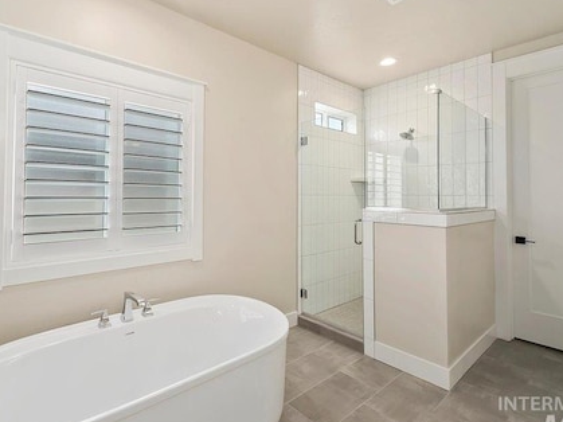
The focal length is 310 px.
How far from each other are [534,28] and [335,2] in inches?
66.9

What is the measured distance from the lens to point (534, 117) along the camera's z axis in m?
3.05

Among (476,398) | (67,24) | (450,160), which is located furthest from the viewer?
(450,160)

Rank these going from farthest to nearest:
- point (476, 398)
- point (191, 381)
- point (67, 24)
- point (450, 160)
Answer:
point (450, 160), point (476, 398), point (67, 24), point (191, 381)

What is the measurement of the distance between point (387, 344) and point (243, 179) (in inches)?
68.3

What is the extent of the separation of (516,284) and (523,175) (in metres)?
0.97

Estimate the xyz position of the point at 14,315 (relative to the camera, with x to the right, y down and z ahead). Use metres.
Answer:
(-1.43, 0.55, 1.48)

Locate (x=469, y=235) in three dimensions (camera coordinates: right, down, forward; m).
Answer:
(1.42, 0.17, 2.73)

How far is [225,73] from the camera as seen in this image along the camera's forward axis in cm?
245

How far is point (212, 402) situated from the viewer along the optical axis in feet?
4.41

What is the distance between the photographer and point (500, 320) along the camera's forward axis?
3239mm

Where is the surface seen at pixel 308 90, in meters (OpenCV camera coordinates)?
(0.24, -1.27, 3.26)

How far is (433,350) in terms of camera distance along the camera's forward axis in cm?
246

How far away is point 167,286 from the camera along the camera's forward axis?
2151mm

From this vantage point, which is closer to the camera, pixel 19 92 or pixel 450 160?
pixel 19 92

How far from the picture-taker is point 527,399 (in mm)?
2349

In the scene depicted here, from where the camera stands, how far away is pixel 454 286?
97.8 inches

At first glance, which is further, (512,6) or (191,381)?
(512,6)

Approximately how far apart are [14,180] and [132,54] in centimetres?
107

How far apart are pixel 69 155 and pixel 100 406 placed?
1391 mm

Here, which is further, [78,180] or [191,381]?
[78,180]

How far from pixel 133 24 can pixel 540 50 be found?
10.8 ft

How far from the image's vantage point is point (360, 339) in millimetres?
2866
